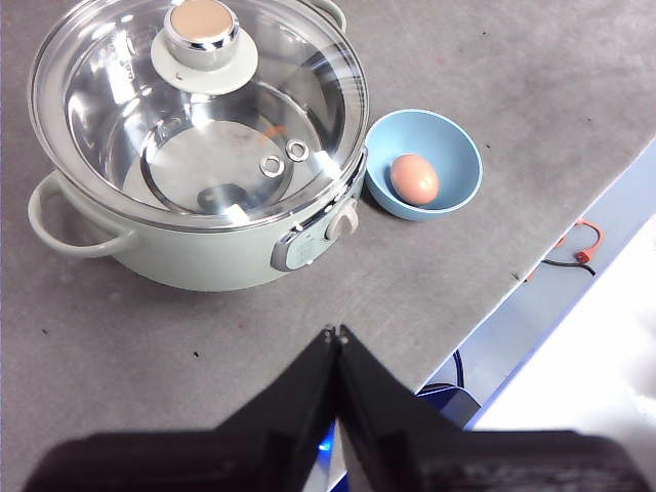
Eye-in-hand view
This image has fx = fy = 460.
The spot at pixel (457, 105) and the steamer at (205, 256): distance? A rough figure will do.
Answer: roughly 38 cm
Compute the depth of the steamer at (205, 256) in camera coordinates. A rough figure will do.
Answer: roughly 33 cm
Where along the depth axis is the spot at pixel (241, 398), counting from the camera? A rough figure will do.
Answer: roughly 39 cm
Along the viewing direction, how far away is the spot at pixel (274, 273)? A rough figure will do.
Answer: roughly 38 cm
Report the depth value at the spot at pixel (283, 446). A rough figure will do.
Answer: roughly 7 cm
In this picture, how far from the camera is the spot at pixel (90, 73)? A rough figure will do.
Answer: roughly 36 cm
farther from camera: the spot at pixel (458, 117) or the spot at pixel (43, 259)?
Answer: the spot at pixel (458, 117)
